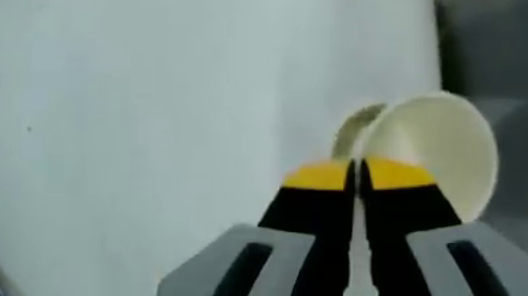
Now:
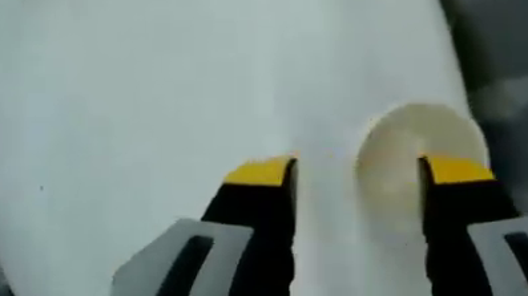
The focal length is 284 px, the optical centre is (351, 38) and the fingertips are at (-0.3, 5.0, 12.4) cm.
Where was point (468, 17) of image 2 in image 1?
[458, 34]
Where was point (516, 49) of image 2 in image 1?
[496, 72]
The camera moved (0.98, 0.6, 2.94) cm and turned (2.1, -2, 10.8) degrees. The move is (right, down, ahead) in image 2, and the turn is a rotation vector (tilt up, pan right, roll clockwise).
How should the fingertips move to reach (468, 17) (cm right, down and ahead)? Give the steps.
Same point in image 1: (458, 34)
Lens distortion: small
Corrected for the turn = (458, 34) rotated by (-2.1, 2, -10.8) degrees = (468, 23)
Disparity in y = 23 - 17 = 6 px, too small to triangulate
Depth by eye: about 27.9 cm
Right of the camera: about 12.3 cm
Down from the camera: about -2.2 cm
From the fingertips = (right, down, depth) - fingertips = (12.3, -2.2, 27.9) - (-0.3, 5.0, 12.4) = (12.6, -7.2, 15.5) cm
Between the fingers? no
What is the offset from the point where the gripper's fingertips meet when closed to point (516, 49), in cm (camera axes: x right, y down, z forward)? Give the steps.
Same point in image 1: (496, 72)
Lens distortion: too large to triangulate
Depth by eye: about 23.8 cm
Right of the camera: about 15.8 cm
Down from the camera: about 1.1 cm
From the fingertips = (right, down, depth) - fingertips = (15.8, 1.1, 23.8) - (-0.3, 5.0, 12.4) = (16.1, -3.9, 11.4) cm
Between the fingers? no
